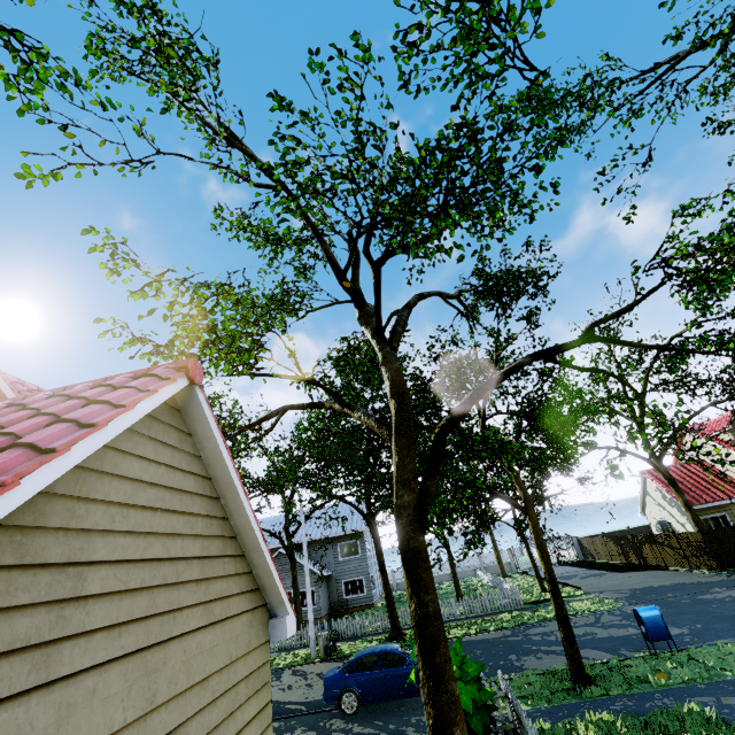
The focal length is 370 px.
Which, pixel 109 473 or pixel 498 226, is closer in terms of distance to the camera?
pixel 109 473

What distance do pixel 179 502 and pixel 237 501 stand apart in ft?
3.55

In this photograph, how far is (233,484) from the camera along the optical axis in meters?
5.30

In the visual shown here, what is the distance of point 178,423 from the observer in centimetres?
476

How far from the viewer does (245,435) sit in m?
11.6

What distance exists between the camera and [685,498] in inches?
1019

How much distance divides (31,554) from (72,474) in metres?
0.64

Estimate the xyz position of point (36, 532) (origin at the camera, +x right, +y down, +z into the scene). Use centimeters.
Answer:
(-245, 122, 272)

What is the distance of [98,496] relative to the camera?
3305 millimetres

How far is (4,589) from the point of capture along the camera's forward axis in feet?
7.98

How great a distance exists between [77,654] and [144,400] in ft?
6.84

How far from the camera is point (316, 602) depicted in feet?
96.5

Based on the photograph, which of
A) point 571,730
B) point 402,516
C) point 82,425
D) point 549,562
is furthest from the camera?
point 549,562

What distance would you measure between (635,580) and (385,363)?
28.0m

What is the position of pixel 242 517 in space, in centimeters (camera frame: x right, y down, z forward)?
(-187, 225, 551)

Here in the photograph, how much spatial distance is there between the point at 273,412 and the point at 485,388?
5392mm

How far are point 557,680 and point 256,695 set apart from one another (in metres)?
10.1

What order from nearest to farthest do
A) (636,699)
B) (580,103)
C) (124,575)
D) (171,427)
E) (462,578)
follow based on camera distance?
(124,575) → (171,427) → (636,699) → (580,103) → (462,578)

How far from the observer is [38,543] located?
2715mm

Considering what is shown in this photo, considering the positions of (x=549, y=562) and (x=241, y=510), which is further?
(x=549, y=562)

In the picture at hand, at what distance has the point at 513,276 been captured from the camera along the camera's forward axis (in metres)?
12.3

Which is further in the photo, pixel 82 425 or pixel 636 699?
pixel 636 699

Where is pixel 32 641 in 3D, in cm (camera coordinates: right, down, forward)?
(-230, 189, 253)
